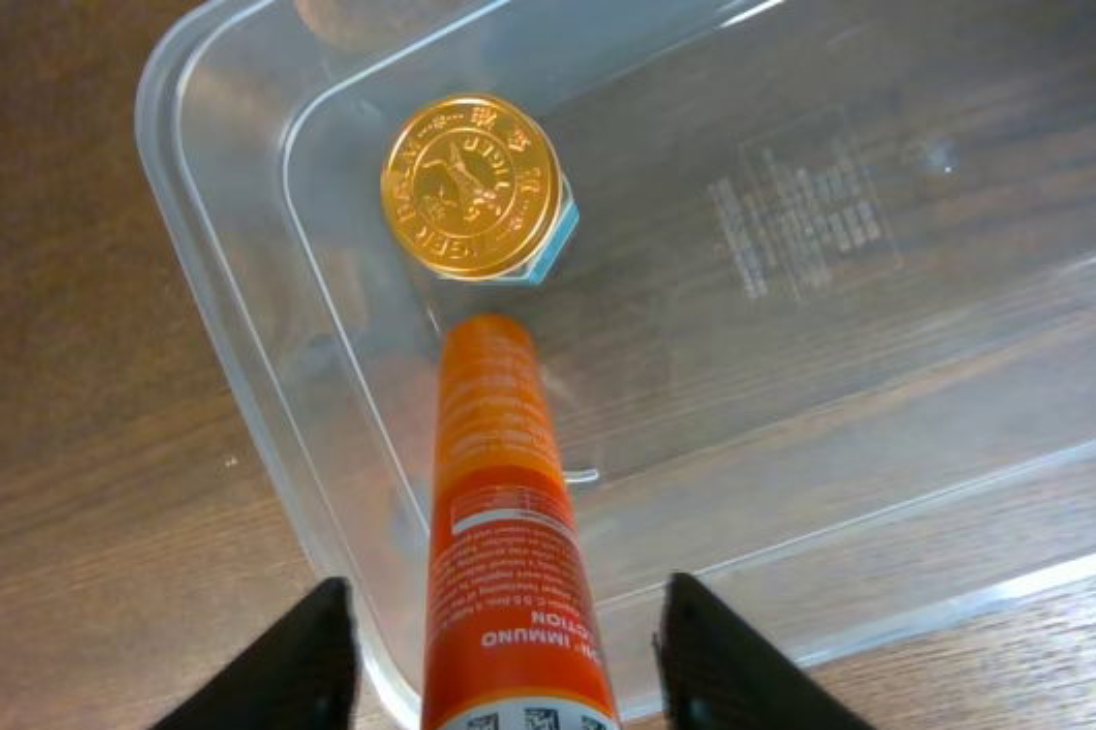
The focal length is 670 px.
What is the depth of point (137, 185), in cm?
21.6
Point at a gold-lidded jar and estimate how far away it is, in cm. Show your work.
Pixel: (474, 185)
Opposite edges: (431, 269), (526, 117)
Apparent size = sqrt((526 - 431)^2 + (269 - 117)^2) = 179 px
Physical size ≈ 3.8 cm
Distance = focal length * physical size / apparent size = 670 * 3.8 / 179 = 14.2 cm
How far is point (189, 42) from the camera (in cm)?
10.6
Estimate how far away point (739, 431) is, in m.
0.198
